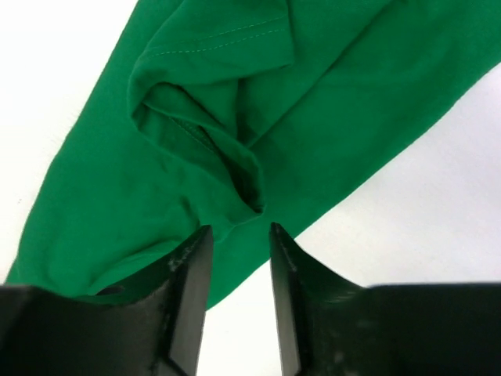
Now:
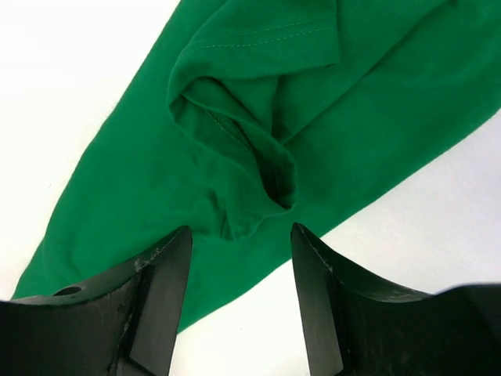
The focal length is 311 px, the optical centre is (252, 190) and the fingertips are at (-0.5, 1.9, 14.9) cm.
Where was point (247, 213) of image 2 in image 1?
[218, 219]
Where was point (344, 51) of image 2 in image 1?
[299, 51]
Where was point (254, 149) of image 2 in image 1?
[221, 153]
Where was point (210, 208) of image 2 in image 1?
[183, 215]
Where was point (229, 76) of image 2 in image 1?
[187, 82]
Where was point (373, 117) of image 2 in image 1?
[335, 115]
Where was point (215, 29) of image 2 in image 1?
[169, 35]
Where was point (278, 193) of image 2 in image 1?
[248, 196]
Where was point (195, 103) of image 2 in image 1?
[157, 110]
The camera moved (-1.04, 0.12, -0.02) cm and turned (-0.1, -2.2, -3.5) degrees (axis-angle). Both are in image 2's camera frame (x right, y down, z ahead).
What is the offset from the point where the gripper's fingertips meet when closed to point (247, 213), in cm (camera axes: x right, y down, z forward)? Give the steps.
Same point in image 1: (218, 219)
Lens distortion: small
Without the rotation = (218, 219) rotated by (0.1, 2.2, 3.5) degrees = (228, 217)
Shift in x = 228 − 247 = -19 px
Pixels from centre = 228 − 252 = -24 px
Depth = (focal length × move right − pixels from centre × move ahead) ÷ shift = (311 × (-1.04) − (-24) × (-0.02)) ÷ (-19) = (-323.44 − 0.48) ÷ (-19) = -323.92 ÷ (-19) = 17.0 cm
Right of the camera = (x − centre x) × depth ÷ focal length = (247 − 252) × 17.0 ÷ 311 = -0.3 cm
Down from the camera = (y − centre y) × depth ÷ focal length = (213 − 190) × 17.0 ÷ 311 = 1.3 cm
From the fingertips = (right, down, depth) − fingertips = (-0.3, 1.3, 17.0) − (-0.5, 1.9, 14.9) = (0.2, -0.6, 2.1) cm
Between the fingers? no
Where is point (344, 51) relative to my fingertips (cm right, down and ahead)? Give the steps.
Same point in image 1: (299, 51)
Lens distortion: small
Without the rotation = (299, 51) rotated by (0.1, 2.2, 3.5) degrees = (320, 53)
Shift in x = 320 − 344 = -24 px
Pixels from centre = 320 − 252 = 68 px
Depth = (focal length × move right − pixels from centre × move ahead) ÷ shift = (311 × (-1.04) − 68 × (-0.02)) ÷ (-24) = (-323.44 − (-1.36)) ÷ (-24) = -322.08 ÷ (-24) = 13.4 cm
Right of the camera = (x − centre x) × depth ÷ focal length = (344 − 252) × 13.4 ÷ 311 = 4.0 cm
Down from the camera = (y − centre y) × depth ÷ focal length = (51 − 190) × 13.4 ÷ 311 = -6.0 cm
From the fingertips = (right, down, depth) − fingertips = (4.0, -6.0, 13.4) − (-0.5, 1.9, 14.9) = (4.5, -7.9, -1.5) cm
Between the fingers? no
